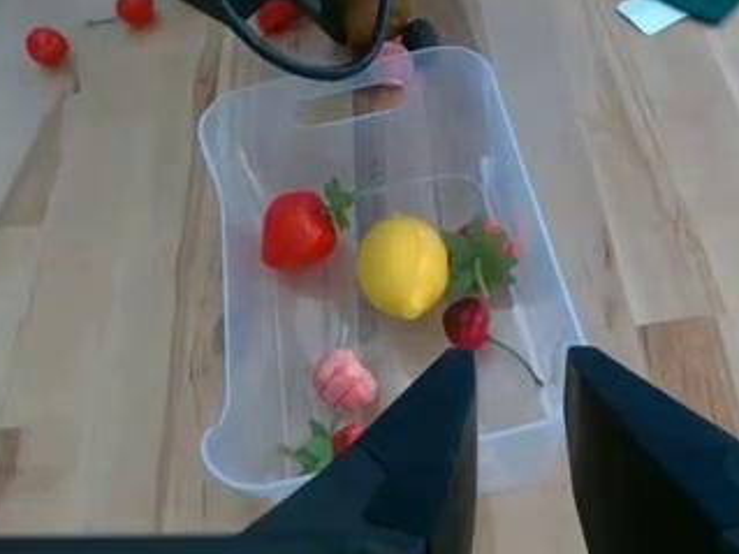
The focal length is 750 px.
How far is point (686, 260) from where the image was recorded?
365 mm

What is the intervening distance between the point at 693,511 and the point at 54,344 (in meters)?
0.397

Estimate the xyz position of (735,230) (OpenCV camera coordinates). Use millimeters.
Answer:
(189, -24, 369)

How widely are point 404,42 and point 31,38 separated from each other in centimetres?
25.1

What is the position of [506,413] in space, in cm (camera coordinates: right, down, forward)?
(6.3, 6.2, 34.1)

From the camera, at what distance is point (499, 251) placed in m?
0.364

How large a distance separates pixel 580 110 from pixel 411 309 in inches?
6.86

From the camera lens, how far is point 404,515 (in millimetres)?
61

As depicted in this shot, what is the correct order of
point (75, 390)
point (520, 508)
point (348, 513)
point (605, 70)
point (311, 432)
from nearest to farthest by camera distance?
1. point (348, 513)
2. point (520, 508)
3. point (311, 432)
4. point (75, 390)
5. point (605, 70)

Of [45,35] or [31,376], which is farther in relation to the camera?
[45,35]

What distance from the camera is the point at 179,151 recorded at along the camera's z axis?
1.541 feet

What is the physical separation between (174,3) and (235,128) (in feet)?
0.725

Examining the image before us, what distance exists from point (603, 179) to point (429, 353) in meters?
0.139

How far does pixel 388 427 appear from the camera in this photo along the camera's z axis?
79mm

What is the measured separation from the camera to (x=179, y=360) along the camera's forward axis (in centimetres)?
39.0

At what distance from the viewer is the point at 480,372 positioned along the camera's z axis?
1.161 feet

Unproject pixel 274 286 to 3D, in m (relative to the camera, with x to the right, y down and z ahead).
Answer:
(-0.049, 0.005, 0.404)

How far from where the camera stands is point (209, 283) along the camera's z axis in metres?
0.412

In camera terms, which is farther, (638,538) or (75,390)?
(75,390)

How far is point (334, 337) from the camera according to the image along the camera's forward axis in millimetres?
380

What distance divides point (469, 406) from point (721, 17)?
18.11 inches

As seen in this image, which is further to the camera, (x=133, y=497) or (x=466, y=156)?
(x=466, y=156)

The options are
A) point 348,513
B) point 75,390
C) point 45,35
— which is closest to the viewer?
point 348,513
